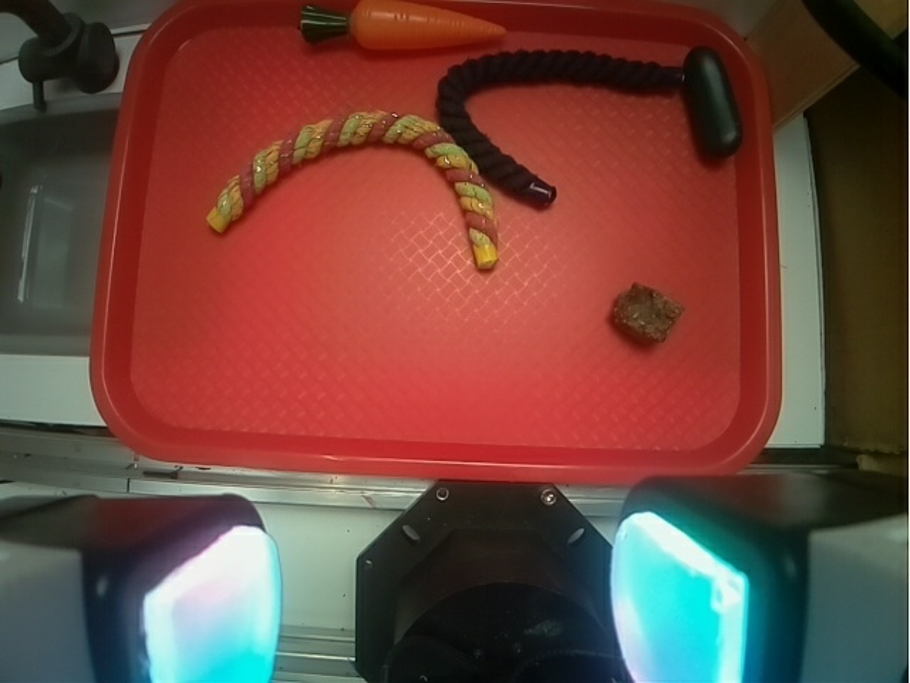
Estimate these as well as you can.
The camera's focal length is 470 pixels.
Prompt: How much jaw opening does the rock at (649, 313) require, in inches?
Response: 1.3 inches

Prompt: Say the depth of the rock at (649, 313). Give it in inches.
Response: 10.4 inches

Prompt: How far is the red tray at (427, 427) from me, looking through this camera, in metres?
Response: 0.281 metres

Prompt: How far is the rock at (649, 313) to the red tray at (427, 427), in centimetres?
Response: 14.4 centimetres

